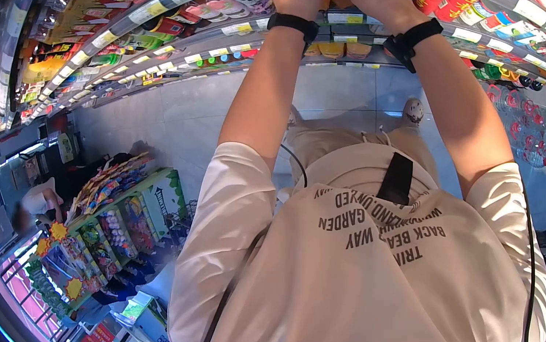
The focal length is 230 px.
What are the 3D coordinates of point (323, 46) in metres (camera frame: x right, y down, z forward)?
(0.207, -0.543, 0.859)

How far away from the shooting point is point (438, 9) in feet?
0.966

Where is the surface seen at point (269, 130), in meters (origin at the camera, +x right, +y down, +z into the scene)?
(-0.006, -0.055, 0.307)

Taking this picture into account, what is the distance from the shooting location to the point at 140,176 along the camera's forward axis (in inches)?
62.78

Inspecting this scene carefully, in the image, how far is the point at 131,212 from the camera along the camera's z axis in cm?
135.2

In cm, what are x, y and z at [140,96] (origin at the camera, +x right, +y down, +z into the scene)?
(-115.0, -61.5, 160.3)

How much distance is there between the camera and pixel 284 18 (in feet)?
0.902

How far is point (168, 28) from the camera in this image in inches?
17.79

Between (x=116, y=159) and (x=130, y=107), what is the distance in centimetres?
52.6

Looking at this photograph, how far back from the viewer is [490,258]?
130mm

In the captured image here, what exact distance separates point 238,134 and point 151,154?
1.842 m

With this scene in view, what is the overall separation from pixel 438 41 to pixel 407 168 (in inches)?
8.26

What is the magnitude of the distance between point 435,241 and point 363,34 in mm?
714

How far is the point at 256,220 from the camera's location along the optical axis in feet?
0.810

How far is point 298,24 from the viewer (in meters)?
0.278

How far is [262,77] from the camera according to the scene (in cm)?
29.1
